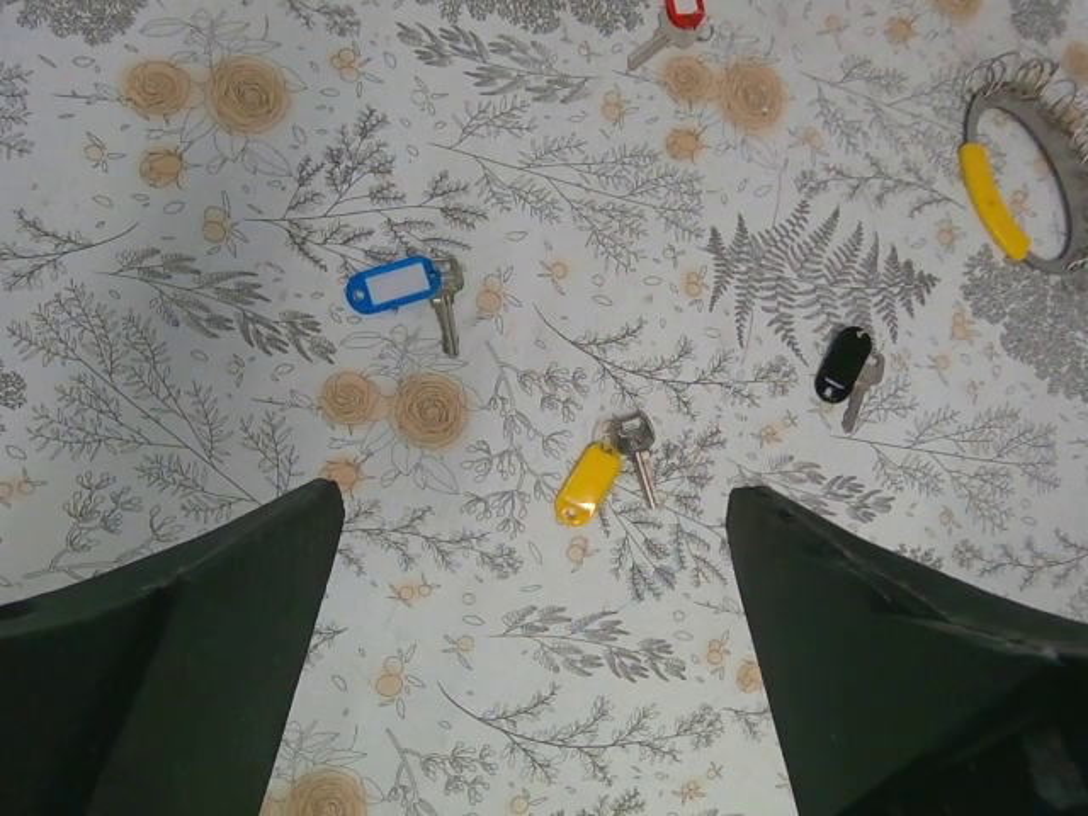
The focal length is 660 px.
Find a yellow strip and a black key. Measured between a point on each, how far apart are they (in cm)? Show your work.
Yellow strip: pixel (998, 221), depth ≈ 41.7 cm
Black key: pixel (852, 347), depth ≈ 38.7 cm
Offset in the image plane ≈ 13.7 cm
Depth offset = 41.7 - 38.7 = 3.0 cm
Straight-line distance = sqrt(offset in the image plane^2 + depth offset^2) = sqrt(13.7^2 + 3.0^2) = 14.0 cm
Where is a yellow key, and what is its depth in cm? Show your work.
Position in the image: (595, 475)
Edges: (563, 525), (612, 447)
Span in pixels = sqrt((612 - 563)^2 + (525 - 447)^2) = 92 px
Actual span ≈ 4.9 cm
Depth = focal length * actual span / span in pixels = 660 * 4.9 / 92 = 35.2 cm
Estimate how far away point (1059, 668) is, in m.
0.056
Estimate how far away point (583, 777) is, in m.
0.348
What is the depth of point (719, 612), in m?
0.369
